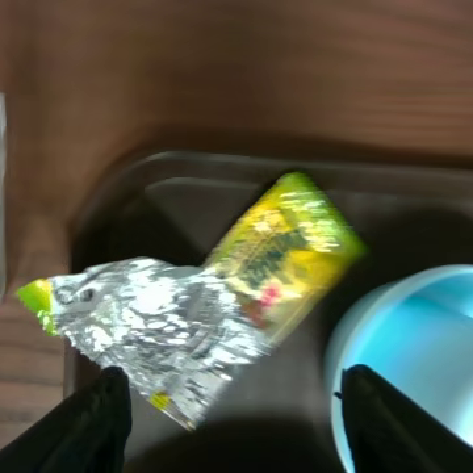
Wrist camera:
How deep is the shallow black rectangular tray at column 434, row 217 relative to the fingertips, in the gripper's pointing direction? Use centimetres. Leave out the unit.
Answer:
14.3
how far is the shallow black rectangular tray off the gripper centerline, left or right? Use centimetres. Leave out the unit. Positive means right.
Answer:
11.1
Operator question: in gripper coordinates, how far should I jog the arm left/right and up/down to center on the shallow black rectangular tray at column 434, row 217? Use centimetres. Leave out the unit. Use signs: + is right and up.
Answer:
[11.1, -2.0]
